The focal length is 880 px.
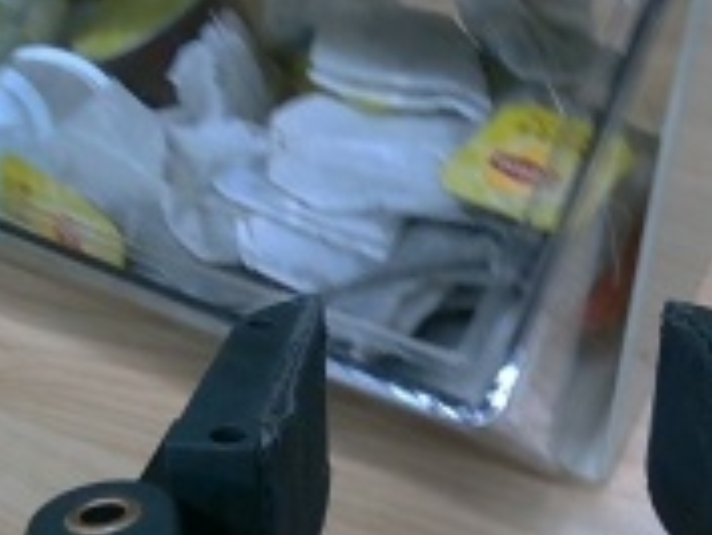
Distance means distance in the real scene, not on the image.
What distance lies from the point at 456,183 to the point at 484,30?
0.048 meters

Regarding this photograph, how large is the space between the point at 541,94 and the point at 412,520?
101 millimetres

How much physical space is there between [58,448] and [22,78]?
0.094 meters

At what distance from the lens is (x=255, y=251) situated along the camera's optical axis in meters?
0.177

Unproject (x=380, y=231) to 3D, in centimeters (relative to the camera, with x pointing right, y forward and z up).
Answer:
(0.5, 17.0, 0.7)

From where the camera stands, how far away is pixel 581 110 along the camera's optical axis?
0.578 ft

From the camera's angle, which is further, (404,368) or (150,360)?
(150,360)

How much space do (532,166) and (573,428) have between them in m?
0.066

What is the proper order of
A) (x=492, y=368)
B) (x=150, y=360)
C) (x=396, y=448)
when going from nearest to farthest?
1. (x=492, y=368)
2. (x=396, y=448)
3. (x=150, y=360)

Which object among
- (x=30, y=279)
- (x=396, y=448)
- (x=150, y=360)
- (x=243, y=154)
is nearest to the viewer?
(x=243, y=154)

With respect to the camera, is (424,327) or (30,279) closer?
(424,327)

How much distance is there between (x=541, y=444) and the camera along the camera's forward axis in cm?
19.0

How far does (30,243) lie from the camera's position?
0.173 meters

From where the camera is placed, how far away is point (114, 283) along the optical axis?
164 millimetres

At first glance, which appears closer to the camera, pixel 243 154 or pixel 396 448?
pixel 243 154

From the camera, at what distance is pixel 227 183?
0.184 meters

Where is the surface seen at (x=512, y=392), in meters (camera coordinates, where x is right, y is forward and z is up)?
(0.024, 0.129, -0.019)

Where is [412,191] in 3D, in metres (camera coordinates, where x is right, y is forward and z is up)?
(0.011, 0.172, 0.015)

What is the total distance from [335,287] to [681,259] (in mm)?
86

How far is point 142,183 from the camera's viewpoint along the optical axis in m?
0.189

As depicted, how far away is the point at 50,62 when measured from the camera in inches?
8.87

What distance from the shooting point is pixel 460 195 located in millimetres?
168

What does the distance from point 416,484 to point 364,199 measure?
7.8 centimetres
